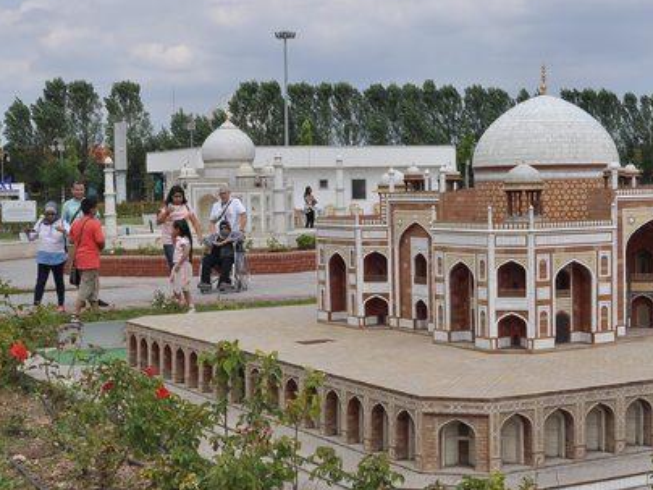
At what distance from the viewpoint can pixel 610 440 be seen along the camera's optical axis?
42.5 feet

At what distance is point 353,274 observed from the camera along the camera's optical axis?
62.7ft

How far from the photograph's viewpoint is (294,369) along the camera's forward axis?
14840 millimetres

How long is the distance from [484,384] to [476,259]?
317 cm

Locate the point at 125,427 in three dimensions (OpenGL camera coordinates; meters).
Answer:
(-2.07, -1.88, -11.86)

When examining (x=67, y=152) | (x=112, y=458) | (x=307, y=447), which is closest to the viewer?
(x=112, y=458)

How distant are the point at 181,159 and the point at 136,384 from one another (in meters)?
56.4

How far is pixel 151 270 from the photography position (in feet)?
112

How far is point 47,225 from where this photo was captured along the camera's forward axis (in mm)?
21774

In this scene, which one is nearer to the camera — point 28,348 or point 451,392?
point 451,392

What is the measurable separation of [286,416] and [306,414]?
301 mm

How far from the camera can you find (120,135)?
56416 mm

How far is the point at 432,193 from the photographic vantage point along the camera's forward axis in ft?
59.3

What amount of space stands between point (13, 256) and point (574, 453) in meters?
33.8

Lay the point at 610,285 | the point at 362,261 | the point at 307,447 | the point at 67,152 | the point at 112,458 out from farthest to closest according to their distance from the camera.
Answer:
the point at 67,152 → the point at 362,261 → the point at 610,285 → the point at 307,447 → the point at 112,458

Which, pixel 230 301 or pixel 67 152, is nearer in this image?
pixel 230 301

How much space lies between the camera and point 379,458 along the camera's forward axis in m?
9.35

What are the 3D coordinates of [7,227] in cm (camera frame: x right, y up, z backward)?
(-1617, 89, -5890)

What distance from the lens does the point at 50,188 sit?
3071 inches

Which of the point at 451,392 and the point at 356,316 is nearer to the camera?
the point at 451,392

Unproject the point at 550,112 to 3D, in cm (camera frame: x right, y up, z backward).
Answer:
(379, 225, -1924)

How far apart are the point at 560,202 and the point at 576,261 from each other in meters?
1.55

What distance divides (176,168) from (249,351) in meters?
53.7
